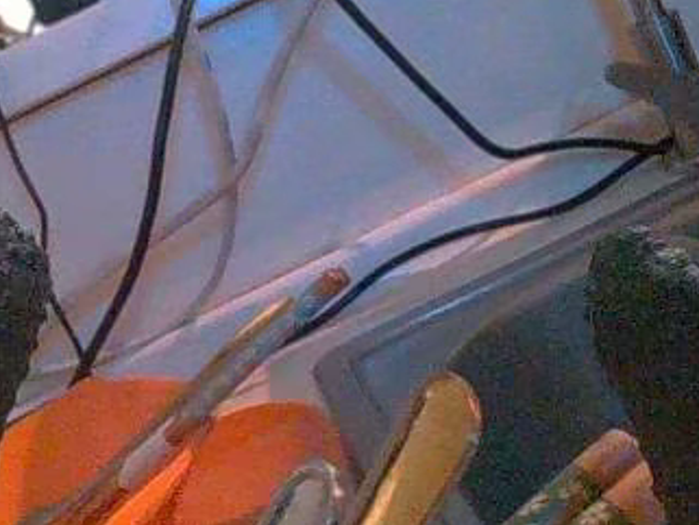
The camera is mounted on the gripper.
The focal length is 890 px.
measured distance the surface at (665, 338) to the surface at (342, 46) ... 43.6 cm
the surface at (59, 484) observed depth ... 38.0 cm
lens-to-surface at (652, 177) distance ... 52.7 cm
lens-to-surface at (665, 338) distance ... 9.0 cm
